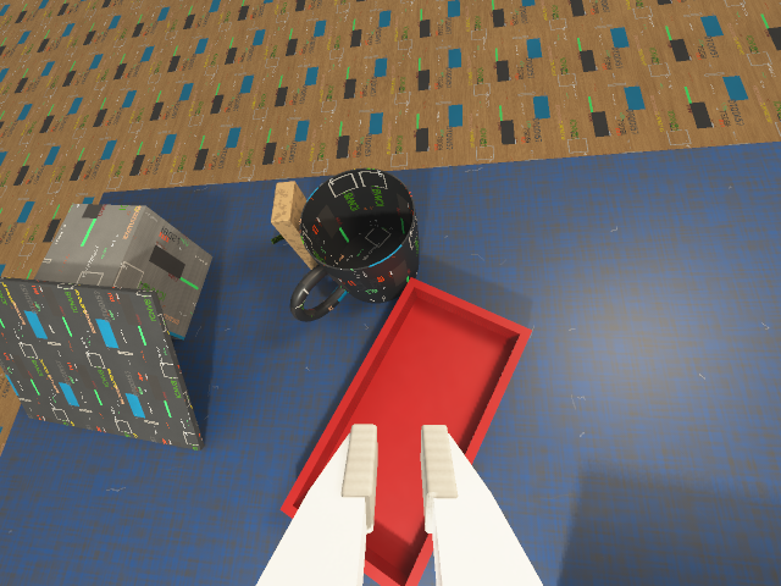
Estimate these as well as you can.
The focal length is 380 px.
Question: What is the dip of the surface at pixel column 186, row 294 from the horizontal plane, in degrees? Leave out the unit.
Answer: 90

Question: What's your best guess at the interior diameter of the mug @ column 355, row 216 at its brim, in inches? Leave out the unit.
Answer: 3.3

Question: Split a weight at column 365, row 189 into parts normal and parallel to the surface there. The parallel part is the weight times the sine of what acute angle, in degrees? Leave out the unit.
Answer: 87

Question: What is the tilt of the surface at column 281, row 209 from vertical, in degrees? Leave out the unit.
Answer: 90

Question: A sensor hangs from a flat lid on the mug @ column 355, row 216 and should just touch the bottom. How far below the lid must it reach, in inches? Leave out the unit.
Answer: 3.0

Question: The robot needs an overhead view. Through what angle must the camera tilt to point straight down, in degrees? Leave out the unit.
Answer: 24

